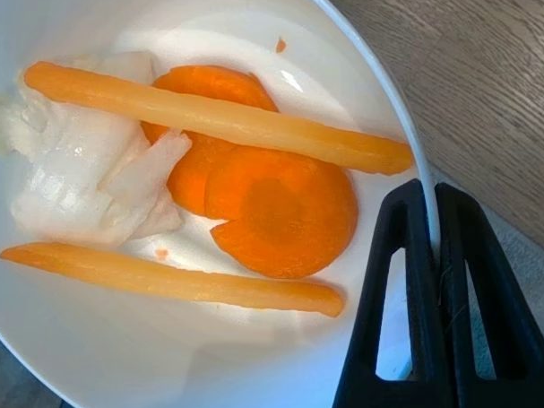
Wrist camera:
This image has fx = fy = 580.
### For this image, determine the depth of the scraps at (211,174). In millimeters, please.
154

### How far does the camera sit from the dish at (78,344)? In millimeters, please.
160

### What depth would a depth sensor at the camera report for the spot at (38,287)? In millimeters, please.
162

